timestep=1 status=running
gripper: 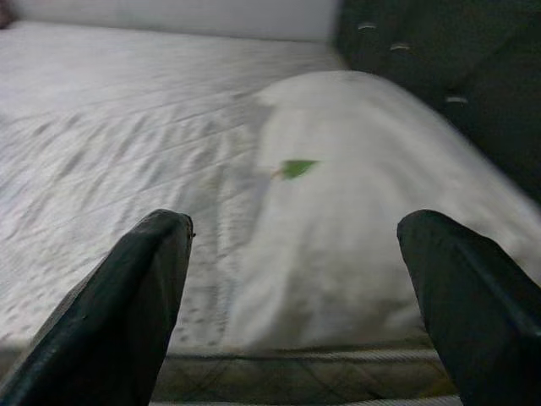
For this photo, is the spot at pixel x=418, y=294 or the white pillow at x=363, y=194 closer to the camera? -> spot at pixel x=418, y=294
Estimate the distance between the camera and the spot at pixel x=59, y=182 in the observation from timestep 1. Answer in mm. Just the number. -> 587
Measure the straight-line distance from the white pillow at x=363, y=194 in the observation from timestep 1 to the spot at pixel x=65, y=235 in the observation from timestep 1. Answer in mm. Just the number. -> 414
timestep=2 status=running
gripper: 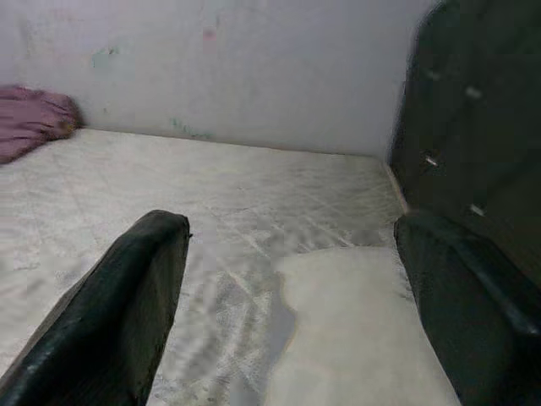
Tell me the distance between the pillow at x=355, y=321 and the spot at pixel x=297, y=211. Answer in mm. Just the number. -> 528
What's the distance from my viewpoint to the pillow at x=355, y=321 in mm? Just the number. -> 393
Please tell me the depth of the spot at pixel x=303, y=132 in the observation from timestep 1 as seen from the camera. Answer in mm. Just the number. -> 477
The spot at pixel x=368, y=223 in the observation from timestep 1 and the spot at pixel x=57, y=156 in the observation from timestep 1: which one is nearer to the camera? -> spot at pixel x=368, y=223 in the observation from timestep 1
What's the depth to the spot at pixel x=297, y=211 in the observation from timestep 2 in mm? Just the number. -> 910
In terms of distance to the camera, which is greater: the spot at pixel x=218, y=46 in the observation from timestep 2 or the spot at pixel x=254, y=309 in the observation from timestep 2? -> spot at pixel x=218, y=46 in the observation from timestep 2
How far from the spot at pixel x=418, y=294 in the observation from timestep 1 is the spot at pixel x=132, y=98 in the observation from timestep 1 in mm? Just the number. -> 913
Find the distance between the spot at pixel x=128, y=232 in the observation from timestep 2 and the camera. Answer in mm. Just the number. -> 80
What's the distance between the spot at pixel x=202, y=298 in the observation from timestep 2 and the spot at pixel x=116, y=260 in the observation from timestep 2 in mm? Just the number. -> 591
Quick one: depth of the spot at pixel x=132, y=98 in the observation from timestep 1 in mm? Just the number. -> 872
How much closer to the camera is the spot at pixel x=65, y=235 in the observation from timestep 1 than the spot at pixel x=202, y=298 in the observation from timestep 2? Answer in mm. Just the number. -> 135
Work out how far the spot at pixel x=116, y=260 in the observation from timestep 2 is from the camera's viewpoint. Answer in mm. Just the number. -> 68
